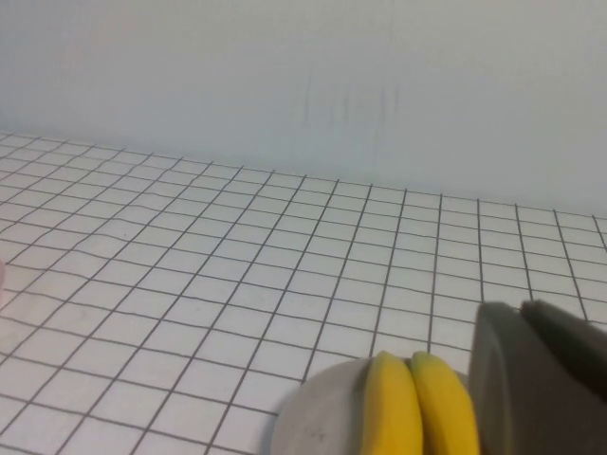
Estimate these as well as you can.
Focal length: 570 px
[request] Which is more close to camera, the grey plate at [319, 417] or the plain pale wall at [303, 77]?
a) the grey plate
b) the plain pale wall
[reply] a
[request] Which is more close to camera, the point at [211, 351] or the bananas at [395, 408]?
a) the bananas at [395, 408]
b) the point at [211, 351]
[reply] a
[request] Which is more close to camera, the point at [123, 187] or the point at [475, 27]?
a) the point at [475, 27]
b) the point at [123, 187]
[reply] a
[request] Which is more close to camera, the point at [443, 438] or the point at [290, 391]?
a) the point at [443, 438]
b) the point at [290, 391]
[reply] a
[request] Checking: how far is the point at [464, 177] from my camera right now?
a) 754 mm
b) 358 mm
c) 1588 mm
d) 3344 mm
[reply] a
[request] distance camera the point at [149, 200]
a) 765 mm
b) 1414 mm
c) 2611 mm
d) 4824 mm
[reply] a
